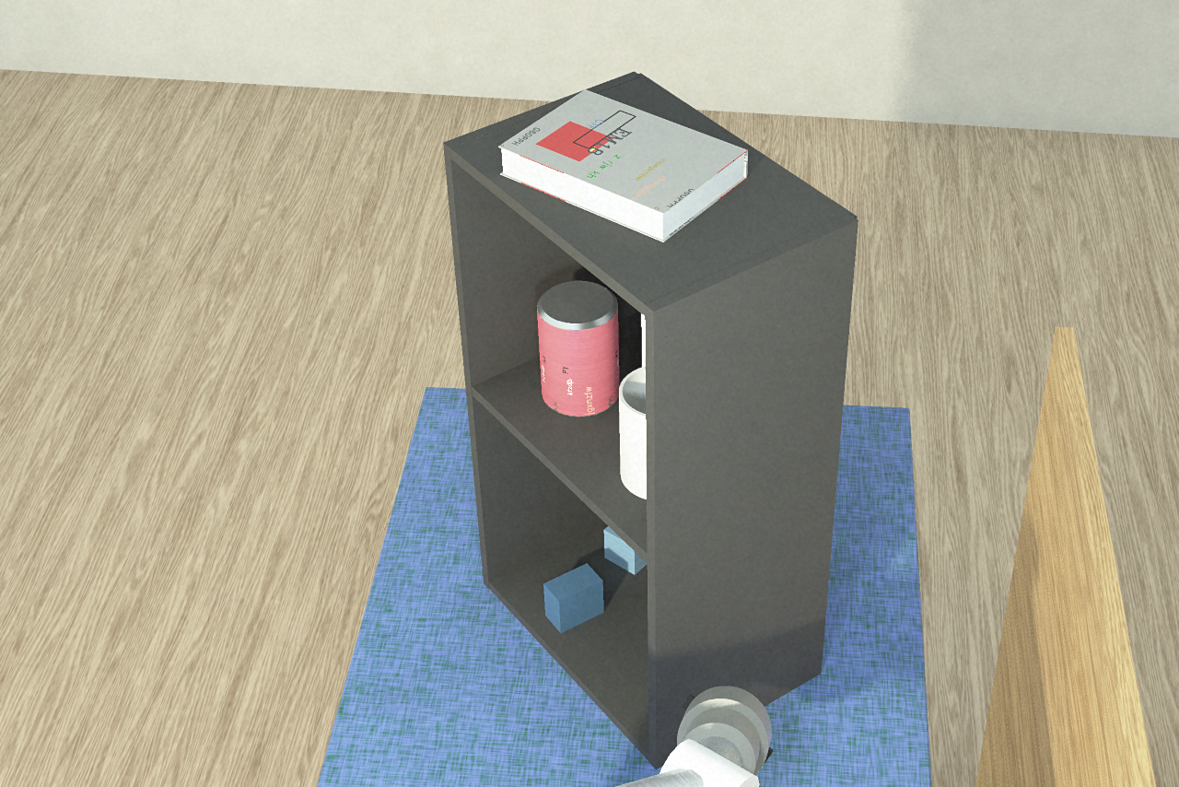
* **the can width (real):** 0.07 m
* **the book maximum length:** 0.18 m
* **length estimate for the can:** 0.13 m
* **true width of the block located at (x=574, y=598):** 0.06 m
